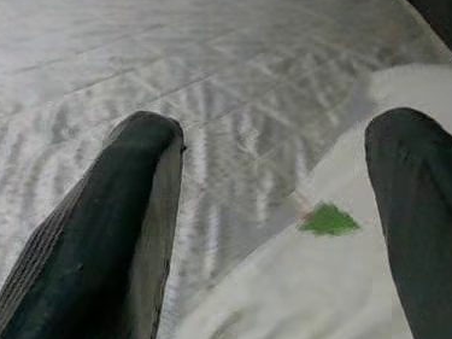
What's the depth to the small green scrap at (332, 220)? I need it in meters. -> 0.421 meters.
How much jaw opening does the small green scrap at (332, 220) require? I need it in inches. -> 1.7 inches.
